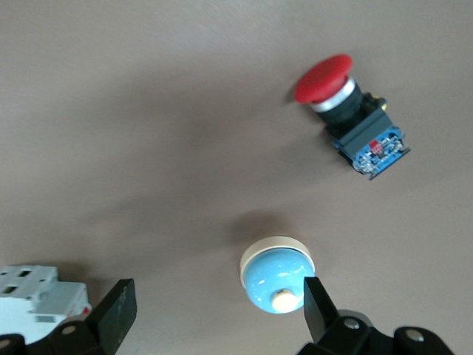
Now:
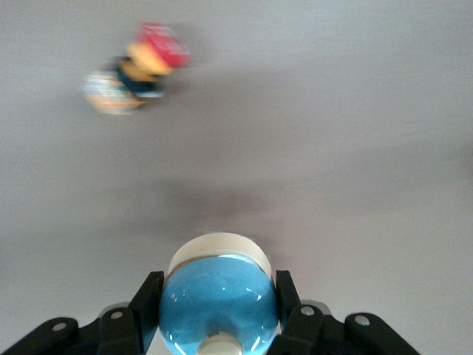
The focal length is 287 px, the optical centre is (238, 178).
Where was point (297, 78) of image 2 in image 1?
out of view
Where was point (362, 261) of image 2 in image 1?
[201, 268]
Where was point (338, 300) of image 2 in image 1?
[196, 318]
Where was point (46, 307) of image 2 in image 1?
out of view
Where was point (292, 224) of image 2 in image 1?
[91, 240]
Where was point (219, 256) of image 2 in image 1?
moved
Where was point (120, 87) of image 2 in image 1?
out of view
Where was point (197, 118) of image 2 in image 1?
out of view
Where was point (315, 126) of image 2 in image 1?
[48, 110]
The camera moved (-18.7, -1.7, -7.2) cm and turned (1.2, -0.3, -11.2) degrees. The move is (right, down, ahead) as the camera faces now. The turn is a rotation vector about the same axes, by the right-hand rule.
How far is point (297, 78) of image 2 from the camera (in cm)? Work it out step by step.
In image 1: out of view, so can't triangulate
Depth by eye ≈ 24.8 cm
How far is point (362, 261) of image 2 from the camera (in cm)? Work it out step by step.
In image 1: (201, 268)
Lens distortion: small
Without the rotation = (201, 268) rotated by (-1.2, 0.3, 11.2) degrees = (185, 266)
Disparity in x = 185 − 362 = -177 px
Pixels from centre = 185 − 238 = -53 px
Depth = (focal length × move right − pixels from centre × move ahead) / disparity = (287 × (-18.7) − (-53) × (-7.2)) / (-177) = (-5366.9 − 381.6) / (-177) = -5748.5 / (-177) = 32.5 cm
